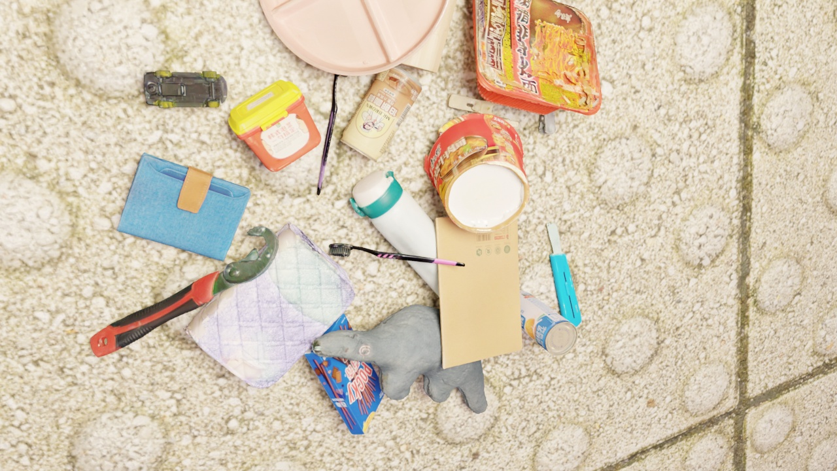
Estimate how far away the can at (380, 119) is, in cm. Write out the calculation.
Edges: (405, 71), (356, 151)
Actual span ~ 12.0 cm
Apparent span = sqrt((405 - 356)**2 + (151 - 71)**2) = 94 px
Focal length ~ 600 px
Distance = focal length * actual span / apparent span = 600 * 12.0 / 94 = 76.6 cm
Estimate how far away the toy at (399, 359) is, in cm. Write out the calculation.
Edges: (312, 343), (483, 370)
Actual span ~ 25.0 cm
Apparent span = sqrt((483 - 312)**2 + (370 - 343)**2) = 173 px
Distance = focal length * actual span / apparent span = 600 * 25.0 / 173 = 86.7 cm
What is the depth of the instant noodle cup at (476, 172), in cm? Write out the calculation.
Edges: (476, 113), (476, 232)
Actual span ~ 15.8 cm
Apparent span = 232 - 113 = 119 px
Distance = focal length * actual span / apparent span = 600 * 15.8 / 119 = 79.7 cm
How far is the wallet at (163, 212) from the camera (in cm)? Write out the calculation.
Edges: (128, 192), (237, 228)
Actual span ~ 14.0 cm
Apparent span = sqrt((237 - 128)**2 + (228 - 192)**2) = 115 px
Distance = focal length * actual span / apparent span = 600 * 14.0 / 115 = 73.0 cm
